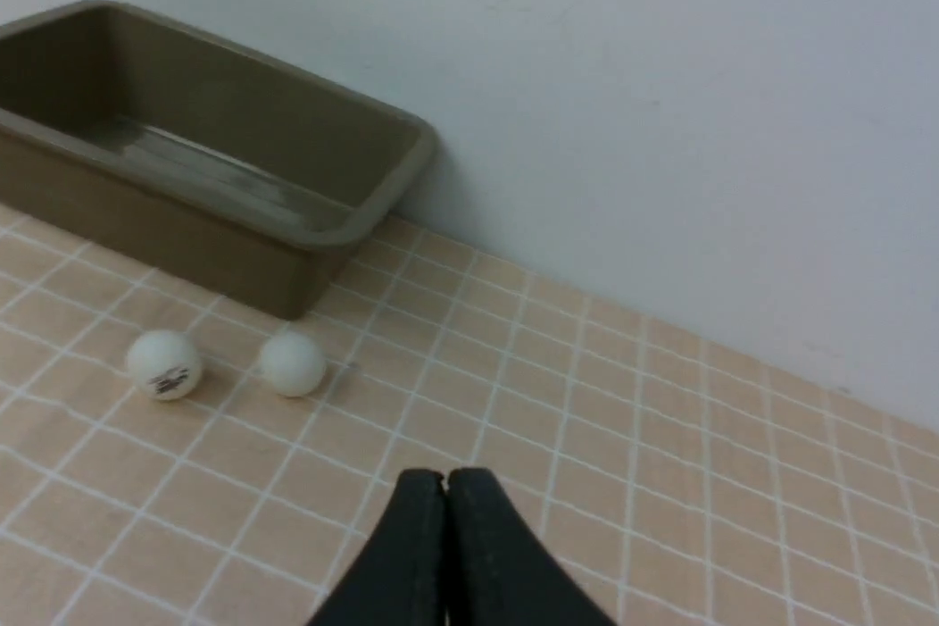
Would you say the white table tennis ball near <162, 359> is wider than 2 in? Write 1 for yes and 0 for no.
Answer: 0
